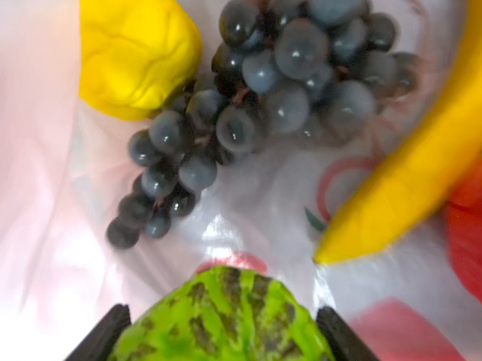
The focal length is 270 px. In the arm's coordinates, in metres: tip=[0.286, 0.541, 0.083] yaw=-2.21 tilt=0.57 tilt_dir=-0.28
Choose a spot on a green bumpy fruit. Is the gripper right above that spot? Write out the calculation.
Green bumpy fruit: at (231, 353)
Where the gripper would land: (221, 318)
Error right in the image ≈ 0.009 m
Error up in the image ≈ 0.005 m (measured parallel to the ground, though from here the point appears below the landing spot)
Image right, in the arm's axes = (cos(yaw), sin(yaw)) = (cos(-2.21), sin(-2.21)) = (-0.597, -0.803)
Image up, in the arm's axes = (-sin(yaw), cos(yaw)) = (0.803, -0.597)
Move = error right × image right + error up × image up = 0.009 × (-0.597, -0.803) + 0.005 × (0.803, -0.597) = (-0.001, -0.010) m
Goal = tip + move = (0.286, 0.541) + (-0.001, -0.010) = (0.285, 0.531) m
Length of the move = √((-0.001)² + (-0.010)²) = 0.010 m
Lined up (within 0.02 m)? 0.010 < 0.02, so yes
